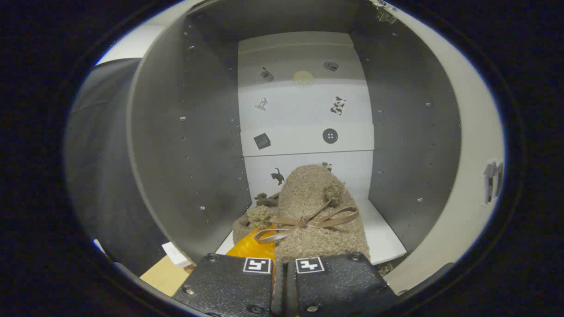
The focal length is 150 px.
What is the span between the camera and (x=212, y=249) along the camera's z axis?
19.7 centimetres

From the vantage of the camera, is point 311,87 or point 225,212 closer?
point 225,212

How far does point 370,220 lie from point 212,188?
13.35 inches

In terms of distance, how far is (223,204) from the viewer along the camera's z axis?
0.270 metres

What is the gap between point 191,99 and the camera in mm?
193

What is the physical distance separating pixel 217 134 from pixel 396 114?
1.187 ft

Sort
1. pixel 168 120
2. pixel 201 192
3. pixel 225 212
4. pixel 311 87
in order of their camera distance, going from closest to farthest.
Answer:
1. pixel 168 120
2. pixel 201 192
3. pixel 225 212
4. pixel 311 87

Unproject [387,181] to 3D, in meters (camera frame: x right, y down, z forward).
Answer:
(0.233, 0.058, 0.264)

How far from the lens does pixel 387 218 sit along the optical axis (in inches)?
9.39

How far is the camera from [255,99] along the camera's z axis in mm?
362

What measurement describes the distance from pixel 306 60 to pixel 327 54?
0.069 meters

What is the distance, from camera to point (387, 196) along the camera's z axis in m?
0.259

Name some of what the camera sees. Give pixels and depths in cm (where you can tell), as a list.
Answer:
- open shoe cabinet (185, 129): 18.7 cm
- thin brown bow (305, 222)

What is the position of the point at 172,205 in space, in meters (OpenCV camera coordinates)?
(-0.146, 0.072, 0.148)

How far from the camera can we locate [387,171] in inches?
10.55

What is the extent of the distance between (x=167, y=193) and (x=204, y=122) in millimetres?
155

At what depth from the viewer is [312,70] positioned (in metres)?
0.324

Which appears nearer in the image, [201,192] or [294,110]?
[201,192]
